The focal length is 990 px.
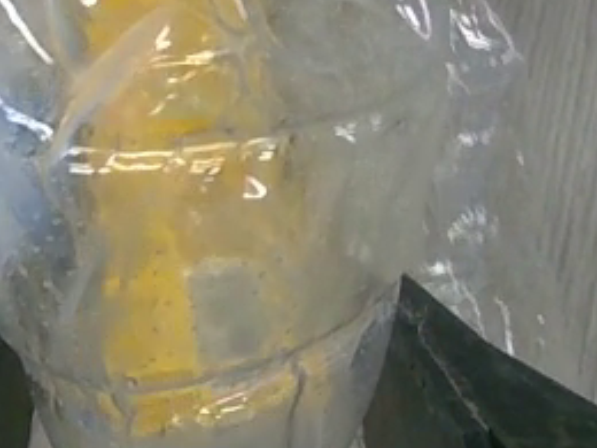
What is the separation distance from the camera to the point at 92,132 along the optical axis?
87mm

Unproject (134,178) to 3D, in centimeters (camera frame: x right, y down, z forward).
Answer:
(-1.5, -0.4, 8.8)

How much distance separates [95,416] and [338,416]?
27mm

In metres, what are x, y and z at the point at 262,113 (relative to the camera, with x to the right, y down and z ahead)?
(-0.003, -0.010, 0.088)

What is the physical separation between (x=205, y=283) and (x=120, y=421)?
0.063 ft

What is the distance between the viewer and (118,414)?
10.1cm

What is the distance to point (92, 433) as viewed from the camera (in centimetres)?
10.3

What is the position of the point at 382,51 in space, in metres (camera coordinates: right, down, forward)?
(0.008, -0.016, 0.092)

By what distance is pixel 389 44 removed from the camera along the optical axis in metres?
0.092

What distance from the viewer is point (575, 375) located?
0.304 metres

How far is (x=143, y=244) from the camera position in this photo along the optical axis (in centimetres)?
9.1

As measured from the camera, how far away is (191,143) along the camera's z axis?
0.087 meters

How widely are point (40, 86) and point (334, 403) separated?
1.85 inches

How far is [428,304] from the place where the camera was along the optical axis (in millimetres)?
124

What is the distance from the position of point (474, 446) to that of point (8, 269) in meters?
0.047

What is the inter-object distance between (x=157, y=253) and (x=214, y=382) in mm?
16

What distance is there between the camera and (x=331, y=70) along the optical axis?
8.9cm

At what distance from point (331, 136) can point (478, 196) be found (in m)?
0.228
